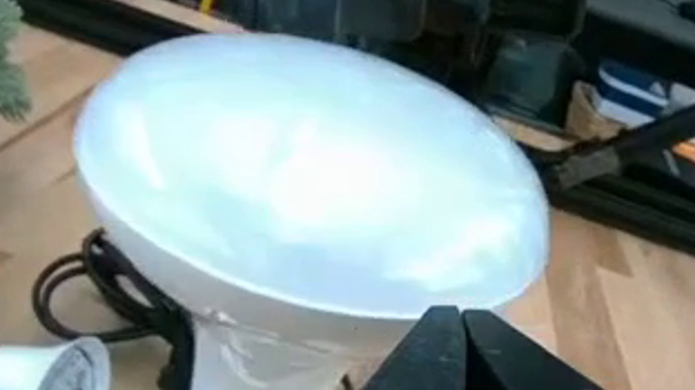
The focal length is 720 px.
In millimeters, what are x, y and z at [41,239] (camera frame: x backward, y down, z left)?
(-364, 22, 152)

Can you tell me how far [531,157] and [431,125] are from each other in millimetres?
477

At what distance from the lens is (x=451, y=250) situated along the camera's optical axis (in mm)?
131

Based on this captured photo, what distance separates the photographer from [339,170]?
0.134 metres

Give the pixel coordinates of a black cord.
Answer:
(114,293)

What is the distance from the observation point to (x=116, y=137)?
0.132 meters

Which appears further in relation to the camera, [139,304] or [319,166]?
[139,304]

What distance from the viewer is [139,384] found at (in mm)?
303

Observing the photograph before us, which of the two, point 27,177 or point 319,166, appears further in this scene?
point 27,177

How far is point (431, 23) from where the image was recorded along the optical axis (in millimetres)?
269

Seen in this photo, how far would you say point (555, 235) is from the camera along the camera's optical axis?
1.786ft

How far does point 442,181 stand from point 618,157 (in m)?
0.472

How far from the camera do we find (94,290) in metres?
0.343

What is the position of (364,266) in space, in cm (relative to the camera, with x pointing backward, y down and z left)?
(-12.4, 1.2, -0.3)

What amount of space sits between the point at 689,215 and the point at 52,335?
524 mm

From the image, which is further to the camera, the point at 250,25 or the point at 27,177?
the point at 27,177

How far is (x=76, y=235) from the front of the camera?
1.230 ft

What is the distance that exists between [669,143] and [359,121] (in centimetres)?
48.3
